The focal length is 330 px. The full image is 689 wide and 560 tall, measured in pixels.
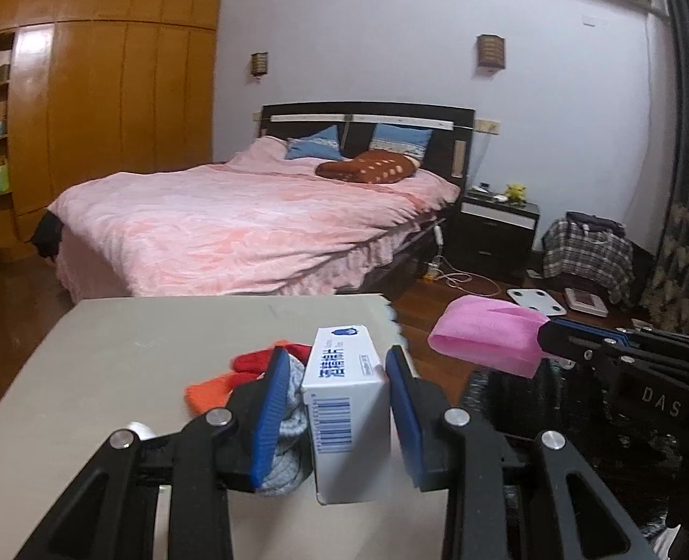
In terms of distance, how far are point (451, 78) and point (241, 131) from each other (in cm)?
222.4

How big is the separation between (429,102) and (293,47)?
143.7 centimetres

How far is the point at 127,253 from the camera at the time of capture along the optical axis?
2.168 ft

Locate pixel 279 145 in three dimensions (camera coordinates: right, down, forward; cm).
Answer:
(-53.5, -110.9, 251.9)

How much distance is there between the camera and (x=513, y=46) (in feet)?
5.275

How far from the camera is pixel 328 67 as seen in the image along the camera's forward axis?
93.94 inches

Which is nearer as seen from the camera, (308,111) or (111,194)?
(111,194)

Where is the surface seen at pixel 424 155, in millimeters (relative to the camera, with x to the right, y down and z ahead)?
(553, -847, 2099)

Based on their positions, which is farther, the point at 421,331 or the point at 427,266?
the point at 427,266

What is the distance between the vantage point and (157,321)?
46.3 centimetres

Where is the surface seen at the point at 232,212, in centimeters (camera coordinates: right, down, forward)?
(-33.9, -20.5, 94.5)

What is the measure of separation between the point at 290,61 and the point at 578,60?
2.432 m

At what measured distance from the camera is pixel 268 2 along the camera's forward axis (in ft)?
7.858

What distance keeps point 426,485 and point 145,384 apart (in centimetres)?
38.9

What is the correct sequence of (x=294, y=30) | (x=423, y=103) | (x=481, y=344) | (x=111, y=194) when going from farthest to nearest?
(x=294, y=30) > (x=423, y=103) > (x=111, y=194) > (x=481, y=344)

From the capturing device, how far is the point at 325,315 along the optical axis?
1.693 feet

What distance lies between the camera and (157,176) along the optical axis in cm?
165.8

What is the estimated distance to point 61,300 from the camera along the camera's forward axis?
1404 millimetres

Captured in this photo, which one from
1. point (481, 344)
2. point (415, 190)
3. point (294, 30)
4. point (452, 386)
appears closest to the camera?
point (481, 344)

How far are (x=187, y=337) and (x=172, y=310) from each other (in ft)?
0.295

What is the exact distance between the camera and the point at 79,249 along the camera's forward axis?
0.968 m

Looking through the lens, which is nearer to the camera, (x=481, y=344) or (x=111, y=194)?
(x=481, y=344)

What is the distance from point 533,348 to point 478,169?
2.238 m
